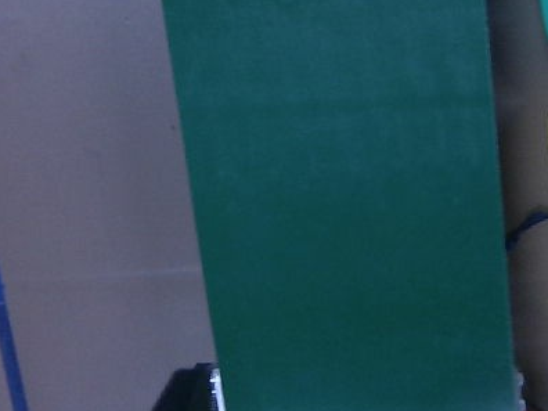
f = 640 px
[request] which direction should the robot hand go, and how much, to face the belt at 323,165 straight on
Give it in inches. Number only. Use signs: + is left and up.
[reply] 1.1, 1.5
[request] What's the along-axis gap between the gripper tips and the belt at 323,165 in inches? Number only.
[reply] 5.9
